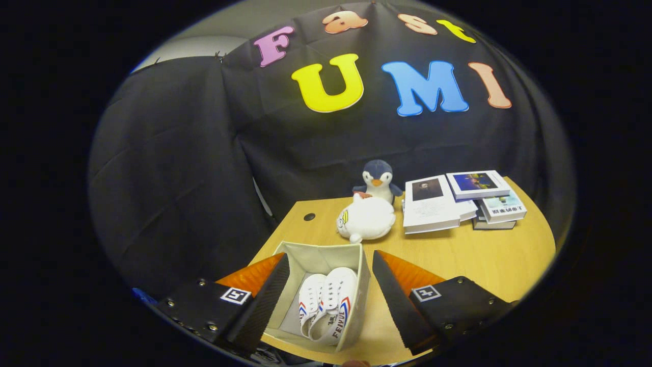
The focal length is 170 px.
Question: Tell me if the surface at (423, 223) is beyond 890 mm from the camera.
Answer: No

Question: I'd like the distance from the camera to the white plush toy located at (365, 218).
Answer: 478 mm

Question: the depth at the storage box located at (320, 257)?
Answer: 358 mm

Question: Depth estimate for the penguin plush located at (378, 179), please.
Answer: 537 mm

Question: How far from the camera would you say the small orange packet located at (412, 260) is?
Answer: Not found

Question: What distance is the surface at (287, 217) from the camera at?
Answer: 809 mm

